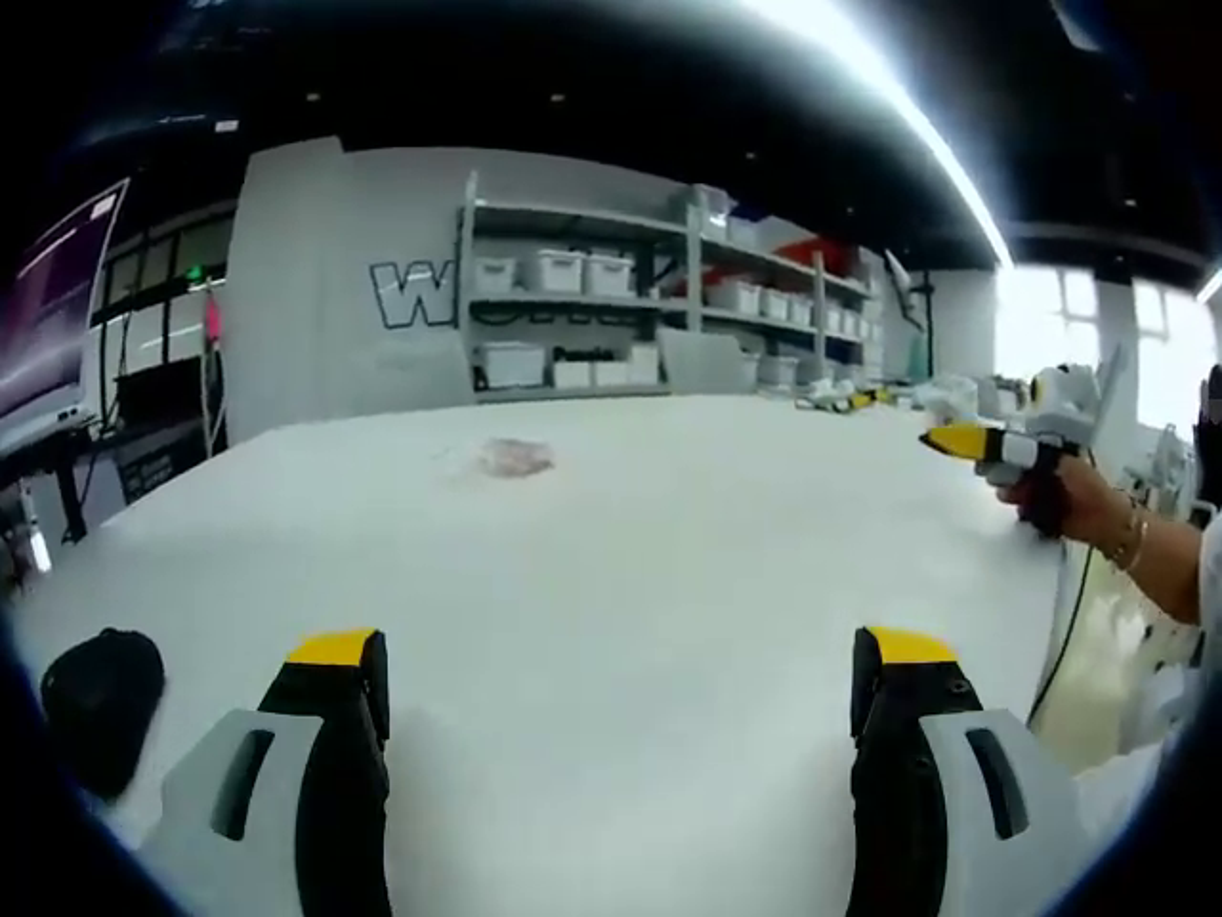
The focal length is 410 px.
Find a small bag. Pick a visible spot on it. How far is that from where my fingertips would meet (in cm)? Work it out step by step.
Where the fingertips would meet: pixel (608, 613), depth: about 12.4 cm
Small bag: pixel (512, 455), depth: about 41.8 cm
Ahead = object depth - fingertip depth = 41.8 - 12.4 = 29.4 cm
Right of the fingertips: about -10.7 cm
Down from the fingertips: about -5.2 cm
Total distance = sqrt(ahead^2 + right^2 + down^2) = sqrt(29.4^2 + (-10.7)^2 + (-5.2)^2) = 31.7 cm
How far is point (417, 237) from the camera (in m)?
2.212
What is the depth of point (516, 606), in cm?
18.2
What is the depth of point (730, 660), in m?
0.143
